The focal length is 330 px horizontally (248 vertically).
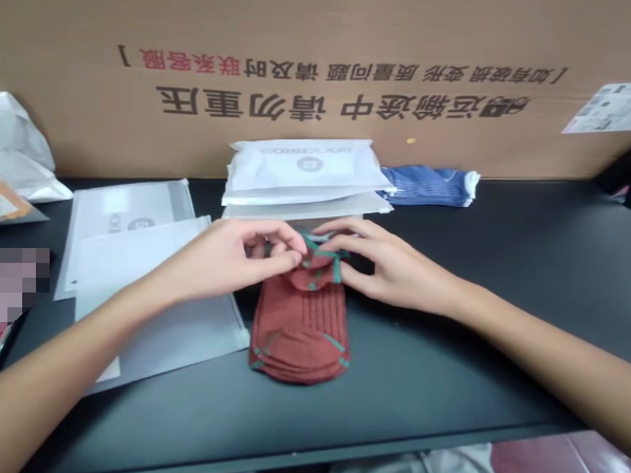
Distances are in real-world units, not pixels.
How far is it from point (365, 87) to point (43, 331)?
1.477 feet

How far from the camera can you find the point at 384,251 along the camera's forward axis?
0.325m

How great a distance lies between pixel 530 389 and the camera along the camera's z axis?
335 mm

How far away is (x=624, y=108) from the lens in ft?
1.456

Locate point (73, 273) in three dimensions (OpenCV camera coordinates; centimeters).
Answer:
(-24.8, 4.9, 34.9)

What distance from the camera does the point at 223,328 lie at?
1.080 feet

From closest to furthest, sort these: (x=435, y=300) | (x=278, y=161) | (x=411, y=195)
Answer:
(x=435, y=300) < (x=278, y=161) < (x=411, y=195)

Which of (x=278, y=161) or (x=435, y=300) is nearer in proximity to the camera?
(x=435, y=300)

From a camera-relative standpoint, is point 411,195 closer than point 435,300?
No

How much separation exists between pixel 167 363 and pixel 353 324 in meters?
0.172

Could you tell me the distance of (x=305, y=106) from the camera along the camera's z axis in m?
0.357

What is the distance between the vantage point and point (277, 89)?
0.332m

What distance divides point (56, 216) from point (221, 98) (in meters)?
0.281

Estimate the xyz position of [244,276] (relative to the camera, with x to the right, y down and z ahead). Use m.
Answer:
(-0.056, 0.040, 0.274)

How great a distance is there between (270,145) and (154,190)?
18.9 cm

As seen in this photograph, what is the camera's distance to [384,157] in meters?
0.489

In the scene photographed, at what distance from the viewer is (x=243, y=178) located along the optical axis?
36.8 centimetres

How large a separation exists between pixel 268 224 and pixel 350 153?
171 millimetres

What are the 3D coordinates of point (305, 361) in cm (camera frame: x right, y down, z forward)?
(-0.8, 12.7, 29.0)

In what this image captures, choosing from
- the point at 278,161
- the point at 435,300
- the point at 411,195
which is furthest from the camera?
the point at 411,195

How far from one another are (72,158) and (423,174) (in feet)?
1.660

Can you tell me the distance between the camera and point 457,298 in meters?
0.310

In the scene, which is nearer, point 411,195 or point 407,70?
point 407,70
